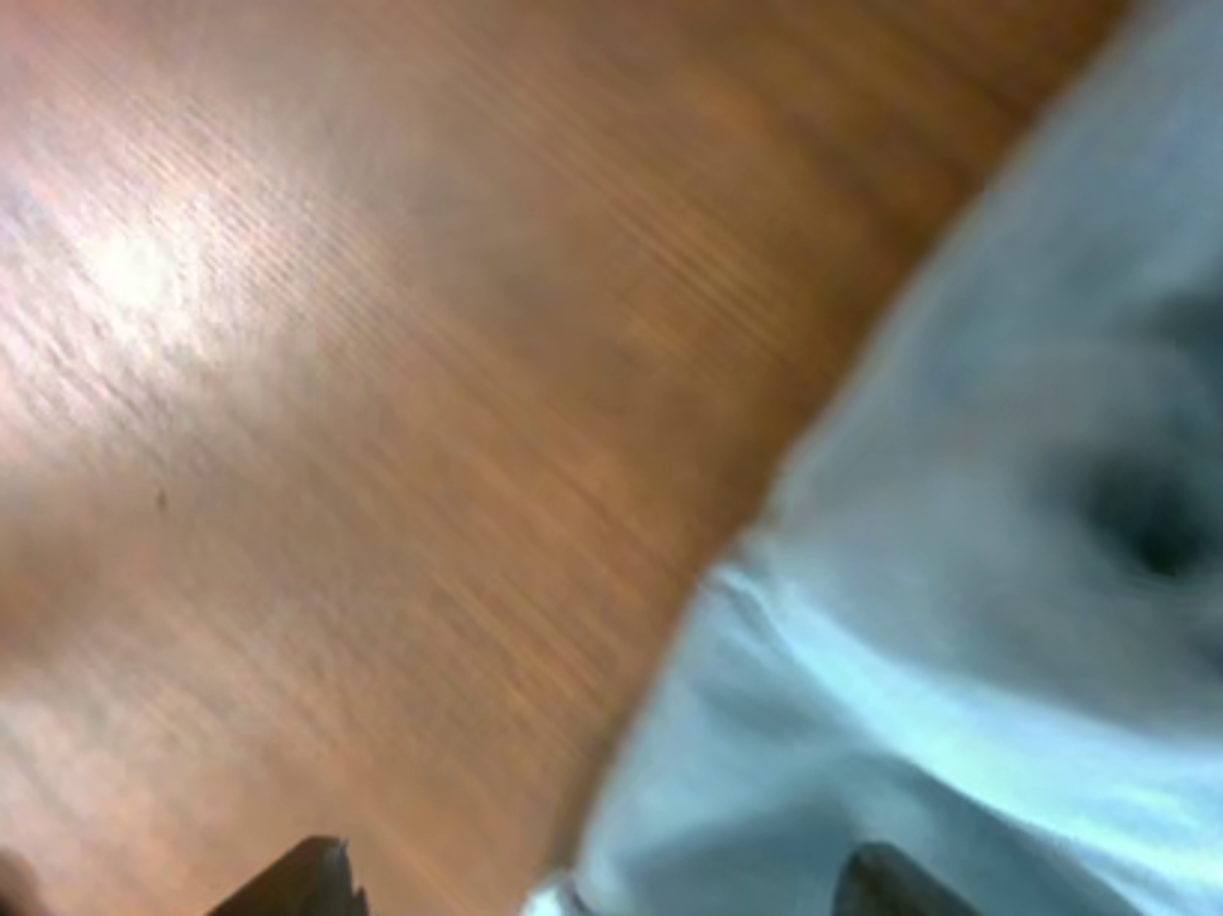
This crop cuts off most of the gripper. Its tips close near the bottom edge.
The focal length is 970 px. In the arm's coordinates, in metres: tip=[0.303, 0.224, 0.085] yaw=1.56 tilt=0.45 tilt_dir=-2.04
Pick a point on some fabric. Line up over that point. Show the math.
Fabric: pixel (1117, 645)
Where the gripper would land: (733, 700)
Offset right in the image: about 0.047 m
Offset up in the image: about 0.017 m
Image right, in the arm's axes = (cos(yaw), sin(yaw)) = (cos(1.56), sin(1.56)) = (0.011, 1.000)
Image up, in the arm's axes = (-sin(yaw), cos(yaw)) = (-1.000, 0.011)
Move = offset right * image right + offset up * image up = 0.047 * (0.011, 1.000) + 0.017 * (-1.000, 0.011) = (-0.016, 0.047) m
Goal = tip + move = (0.303, 0.224) + (-0.016, 0.047) = (0.287, 0.271) m
Distance to move = sqrt((-0.016)^2 + 0.047^2) = 0.050 m
Already lined up (within 0.02 m)? 0.050 >= 0.02, so no
